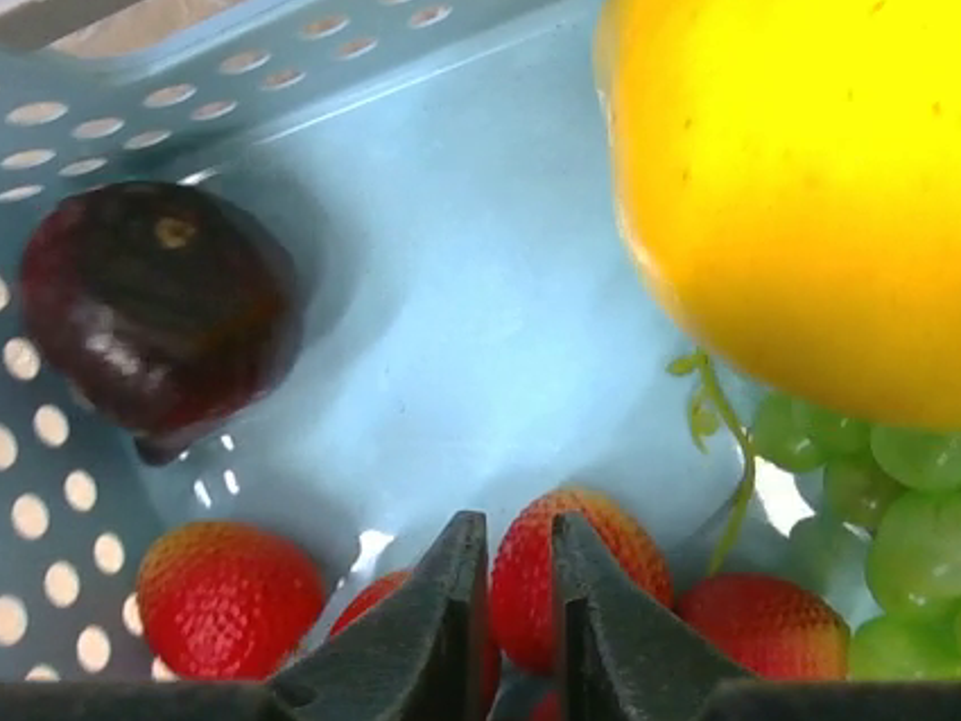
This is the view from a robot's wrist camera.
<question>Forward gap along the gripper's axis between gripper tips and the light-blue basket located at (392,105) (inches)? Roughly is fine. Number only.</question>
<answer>3</answer>
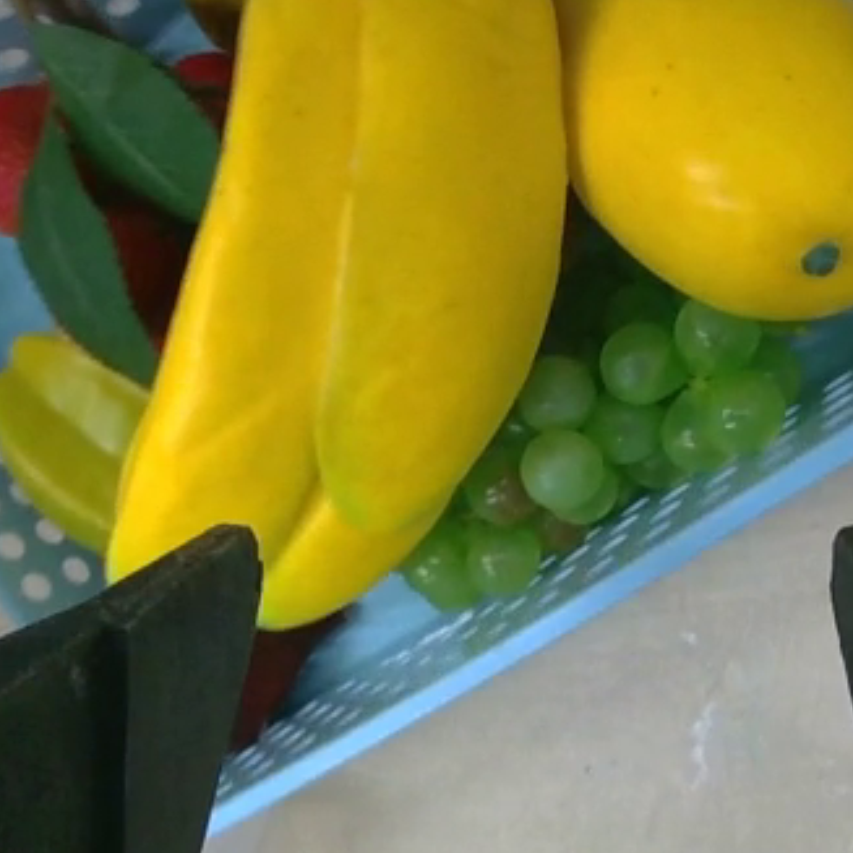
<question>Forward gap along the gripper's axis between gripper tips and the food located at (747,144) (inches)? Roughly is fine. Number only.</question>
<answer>3</answer>
